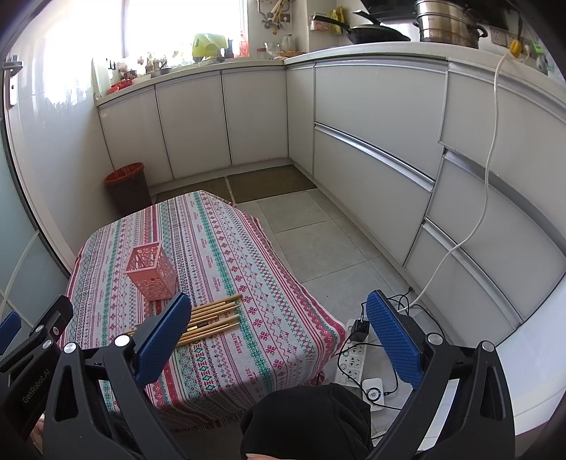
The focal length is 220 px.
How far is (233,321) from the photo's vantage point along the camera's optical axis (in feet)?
1.198

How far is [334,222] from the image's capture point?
1.004 m

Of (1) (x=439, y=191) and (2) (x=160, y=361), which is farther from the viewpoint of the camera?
(1) (x=439, y=191)

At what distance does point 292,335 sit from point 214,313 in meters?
0.149

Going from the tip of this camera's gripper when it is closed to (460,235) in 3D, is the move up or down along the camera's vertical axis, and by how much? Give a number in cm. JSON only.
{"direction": "up", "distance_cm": 3.3}

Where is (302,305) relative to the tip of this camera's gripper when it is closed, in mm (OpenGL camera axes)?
(41, -96, -257)

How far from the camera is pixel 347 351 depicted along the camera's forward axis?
51.2cm

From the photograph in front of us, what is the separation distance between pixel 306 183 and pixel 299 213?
325mm

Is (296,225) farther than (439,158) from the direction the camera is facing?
Yes

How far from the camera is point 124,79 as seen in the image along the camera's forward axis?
1035mm

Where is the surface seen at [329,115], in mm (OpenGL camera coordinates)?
(222, 520, -843)

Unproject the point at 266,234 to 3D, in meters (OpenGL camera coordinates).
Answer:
(-0.057, -0.001, -0.957)

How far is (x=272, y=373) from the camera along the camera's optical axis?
294mm

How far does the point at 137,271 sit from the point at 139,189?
91.9cm

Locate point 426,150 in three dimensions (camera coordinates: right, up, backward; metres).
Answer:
(0.387, 0.219, -0.446)

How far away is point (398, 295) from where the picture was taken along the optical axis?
2.185 feet

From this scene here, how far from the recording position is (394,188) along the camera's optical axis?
0.615 meters

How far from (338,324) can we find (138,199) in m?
1.188

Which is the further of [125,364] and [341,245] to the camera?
[341,245]

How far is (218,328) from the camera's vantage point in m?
0.350

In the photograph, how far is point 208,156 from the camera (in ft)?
4.216

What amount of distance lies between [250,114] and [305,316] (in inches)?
48.78

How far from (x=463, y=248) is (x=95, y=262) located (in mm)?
1025

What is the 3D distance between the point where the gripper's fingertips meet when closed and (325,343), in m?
0.262

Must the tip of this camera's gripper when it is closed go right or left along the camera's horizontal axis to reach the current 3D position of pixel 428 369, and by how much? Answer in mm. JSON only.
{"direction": "right", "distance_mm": 49}

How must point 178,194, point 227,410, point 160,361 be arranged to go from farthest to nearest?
1. point 178,194
2. point 227,410
3. point 160,361

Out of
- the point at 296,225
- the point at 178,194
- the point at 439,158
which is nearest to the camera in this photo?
the point at 439,158
